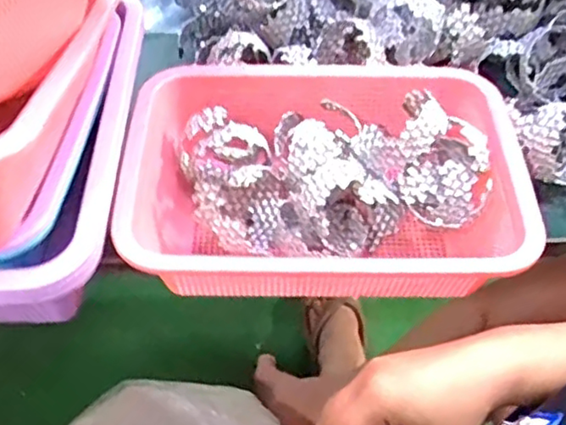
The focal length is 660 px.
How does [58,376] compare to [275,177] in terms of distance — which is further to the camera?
[58,376]

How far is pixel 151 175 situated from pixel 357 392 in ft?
0.685

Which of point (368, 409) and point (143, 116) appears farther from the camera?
point (143, 116)

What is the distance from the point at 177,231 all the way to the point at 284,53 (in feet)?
0.574

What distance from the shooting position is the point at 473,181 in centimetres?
45.2

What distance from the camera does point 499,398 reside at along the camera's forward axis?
376 millimetres

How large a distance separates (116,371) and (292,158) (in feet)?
2.856

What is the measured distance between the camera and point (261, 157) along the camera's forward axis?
491 mm

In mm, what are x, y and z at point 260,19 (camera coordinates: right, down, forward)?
(-19, -162, 565)

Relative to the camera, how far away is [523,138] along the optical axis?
1.644ft

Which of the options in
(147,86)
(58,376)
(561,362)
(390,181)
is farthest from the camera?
(58,376)

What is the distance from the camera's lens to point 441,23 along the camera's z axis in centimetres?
52.7

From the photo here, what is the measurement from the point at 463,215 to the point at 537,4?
8.87 inches

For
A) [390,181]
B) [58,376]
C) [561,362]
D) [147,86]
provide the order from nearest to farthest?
[561,362] → [390,181] → [147,86] → [58,376]

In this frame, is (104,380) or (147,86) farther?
(104,380)

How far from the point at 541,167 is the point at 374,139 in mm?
133

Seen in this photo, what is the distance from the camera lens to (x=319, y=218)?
449 millimetres

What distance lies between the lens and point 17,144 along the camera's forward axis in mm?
307

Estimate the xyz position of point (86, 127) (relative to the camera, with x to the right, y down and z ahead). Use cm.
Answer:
(-13.1, -5.6, 44.1)

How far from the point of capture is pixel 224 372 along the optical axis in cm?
122.6

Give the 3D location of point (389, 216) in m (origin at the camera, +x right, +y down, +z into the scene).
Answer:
(0.078, 0.003, 0.485)

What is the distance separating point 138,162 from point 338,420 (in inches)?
8.60

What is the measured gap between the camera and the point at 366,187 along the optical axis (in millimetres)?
444
